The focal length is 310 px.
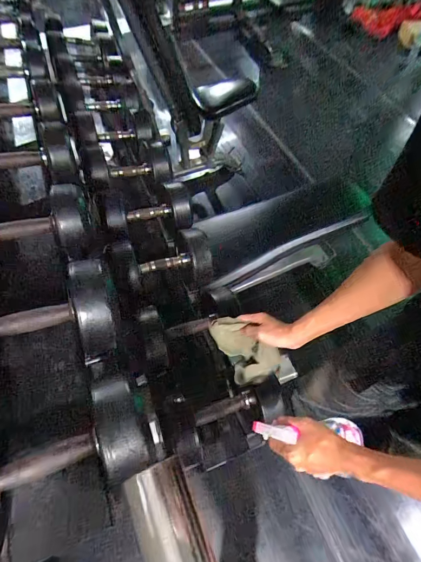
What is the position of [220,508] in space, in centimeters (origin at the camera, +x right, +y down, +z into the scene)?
(3.6, 82.7, 112.9)

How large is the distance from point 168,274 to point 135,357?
281 millimetres

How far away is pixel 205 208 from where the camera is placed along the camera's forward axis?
6.476 feet

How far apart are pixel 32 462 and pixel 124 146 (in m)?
1.306

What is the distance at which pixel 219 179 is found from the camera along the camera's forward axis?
2.059 m

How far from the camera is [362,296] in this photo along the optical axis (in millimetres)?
515

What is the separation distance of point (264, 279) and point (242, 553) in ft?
3.508

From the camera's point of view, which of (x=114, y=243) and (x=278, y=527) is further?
(x=278, y=527)

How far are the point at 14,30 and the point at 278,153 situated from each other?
5.167 ft

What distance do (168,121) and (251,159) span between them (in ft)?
3.013

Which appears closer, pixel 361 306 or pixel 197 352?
pixel 361 306

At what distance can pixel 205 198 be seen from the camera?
199.5cm

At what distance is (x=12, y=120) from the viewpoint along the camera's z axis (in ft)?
2.865

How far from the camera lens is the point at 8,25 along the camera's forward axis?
1408 mm

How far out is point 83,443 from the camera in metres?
0.410

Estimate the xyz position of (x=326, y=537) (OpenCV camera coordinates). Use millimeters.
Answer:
(423, 937, 1134)

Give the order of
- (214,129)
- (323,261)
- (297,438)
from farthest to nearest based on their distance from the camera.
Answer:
1. (214,129)
2. (323,261)
3. (297,438)

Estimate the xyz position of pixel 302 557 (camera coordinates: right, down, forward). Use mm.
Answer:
(323, 974, 1093)

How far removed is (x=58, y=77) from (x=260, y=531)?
2228mm

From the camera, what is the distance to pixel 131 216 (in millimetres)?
997

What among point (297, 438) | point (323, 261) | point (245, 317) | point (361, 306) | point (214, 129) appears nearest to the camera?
point (297, 438)

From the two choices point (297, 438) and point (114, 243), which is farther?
point (114, 243)

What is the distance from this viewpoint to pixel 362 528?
3.752 feet
